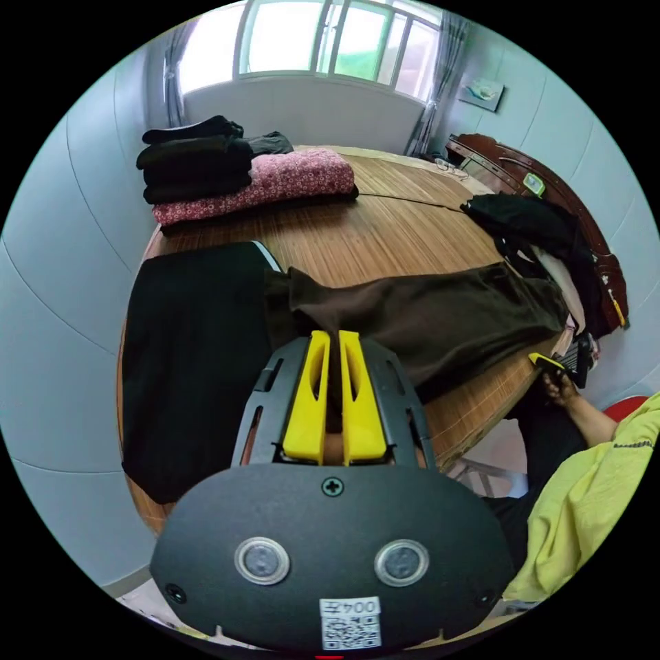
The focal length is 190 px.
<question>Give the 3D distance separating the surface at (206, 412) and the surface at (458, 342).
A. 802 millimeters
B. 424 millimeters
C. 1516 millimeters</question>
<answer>B</answer>
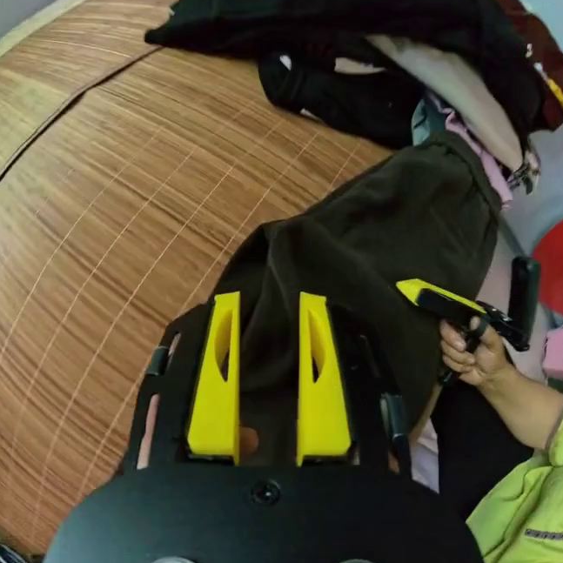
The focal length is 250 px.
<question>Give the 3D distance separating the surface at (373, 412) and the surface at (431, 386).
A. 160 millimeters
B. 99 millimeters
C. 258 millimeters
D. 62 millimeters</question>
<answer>C</answer>
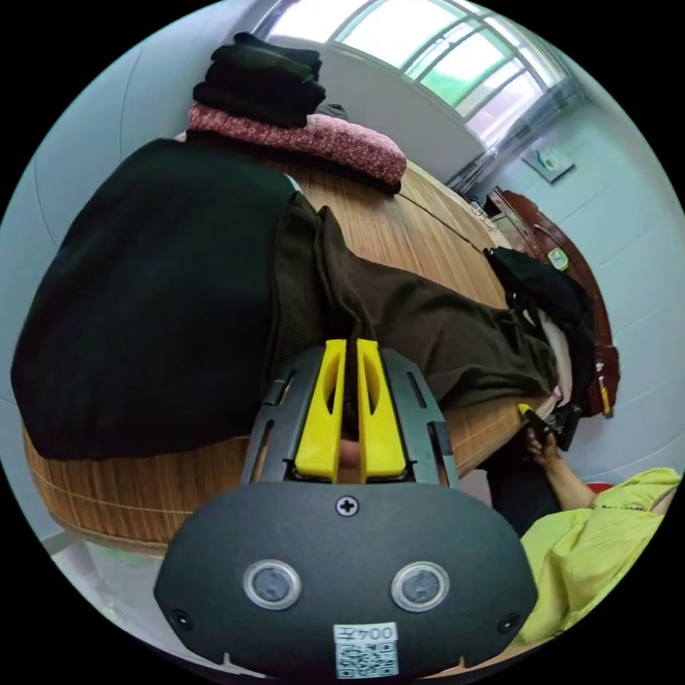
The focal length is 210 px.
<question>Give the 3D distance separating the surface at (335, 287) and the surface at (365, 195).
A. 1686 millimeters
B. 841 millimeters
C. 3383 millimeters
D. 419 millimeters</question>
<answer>D</answer>
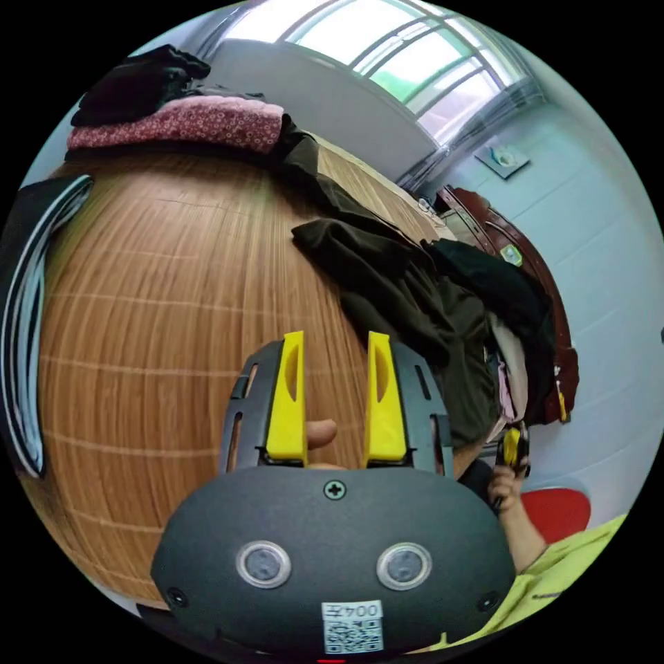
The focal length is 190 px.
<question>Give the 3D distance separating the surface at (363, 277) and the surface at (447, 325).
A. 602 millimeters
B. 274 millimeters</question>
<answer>B</answer>
